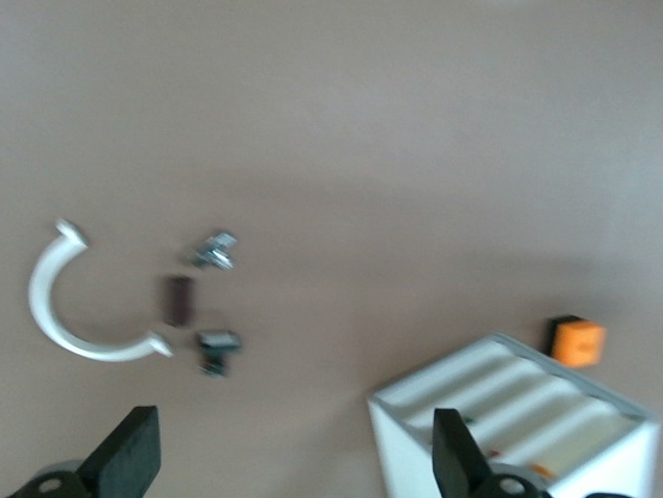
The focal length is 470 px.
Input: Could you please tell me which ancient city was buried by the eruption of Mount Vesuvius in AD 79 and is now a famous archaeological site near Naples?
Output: That city was Pompeii.
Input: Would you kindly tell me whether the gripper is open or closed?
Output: It is open.
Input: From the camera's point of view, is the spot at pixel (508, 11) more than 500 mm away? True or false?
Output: True
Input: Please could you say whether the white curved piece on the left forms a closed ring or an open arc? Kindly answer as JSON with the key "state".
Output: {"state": "open arc"}
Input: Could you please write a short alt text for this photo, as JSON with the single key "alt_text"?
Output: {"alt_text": "A blurry view of a plain greyish-brown surface with a white curved piece, a few small dark and metallic objects, an orange and black block, and a white slatted container near dark gripper fingers."}
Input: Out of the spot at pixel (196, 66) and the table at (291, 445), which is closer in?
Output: spot at pixel (196, 66)
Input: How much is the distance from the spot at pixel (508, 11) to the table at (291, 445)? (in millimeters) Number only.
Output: 744
